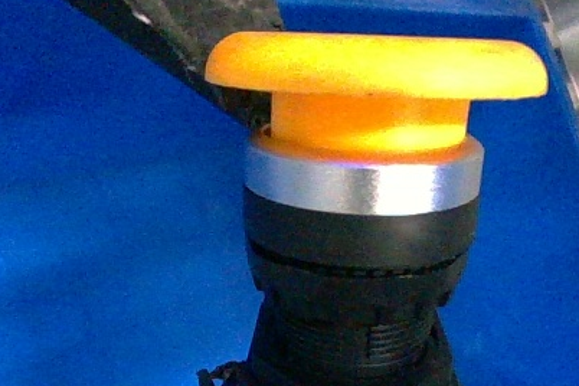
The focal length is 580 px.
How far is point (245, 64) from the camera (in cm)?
6.1
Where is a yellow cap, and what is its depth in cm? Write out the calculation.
Pixel: (385, 98)
Opposite edges: (373, 160), (378, 36)
Size in the image = sqrt((378 - 373)^2 + (160 - 36)^2) = 124 px
Real size ≈ 1.3 cm
Distance from the camera = focal length * real size / size in the image = 580 * 1.3 / 124 = 6.1 cm
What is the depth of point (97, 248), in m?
0.33
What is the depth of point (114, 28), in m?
0.07
